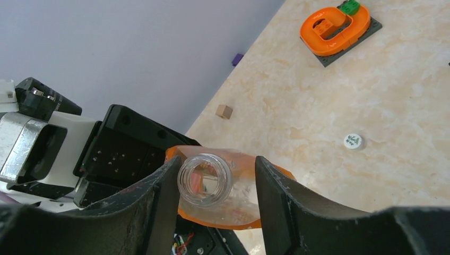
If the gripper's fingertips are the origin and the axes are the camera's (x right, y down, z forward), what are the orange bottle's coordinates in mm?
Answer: [-1, 7, -10]
